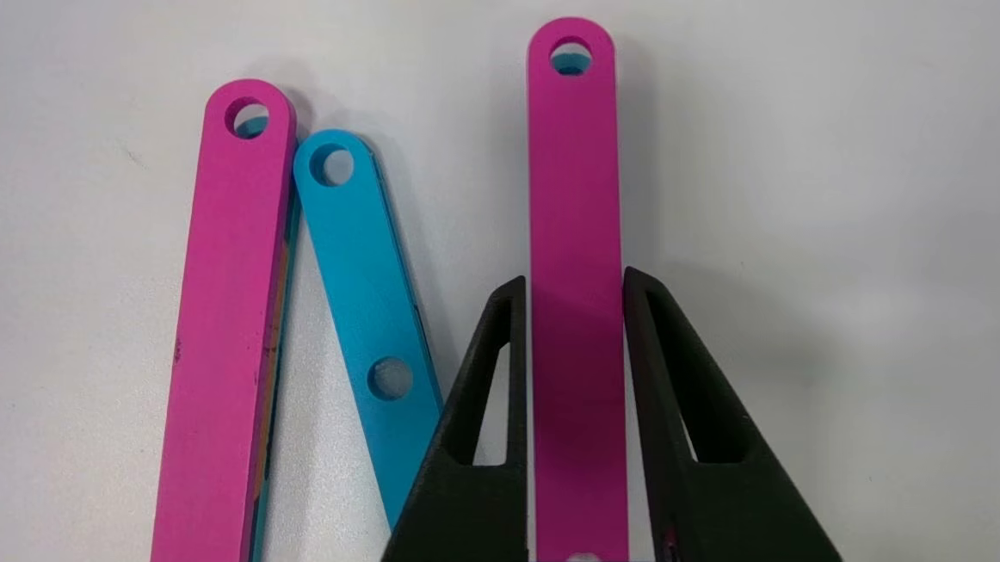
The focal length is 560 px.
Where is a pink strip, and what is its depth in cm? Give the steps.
Position in the image: (571, 100)
Edge pixels: (531, 291), (620, 289)
Apparent size = √((620 - 531)² + (291 - 289)²) = 89 px
Real size ≈ 1.9 cm
Depth = focal length × real size / apparent size = 560 × 1.9 / 89 = 12.0 cm
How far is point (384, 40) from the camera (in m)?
0.135
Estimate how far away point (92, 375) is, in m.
0.129
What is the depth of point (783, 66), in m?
0.137
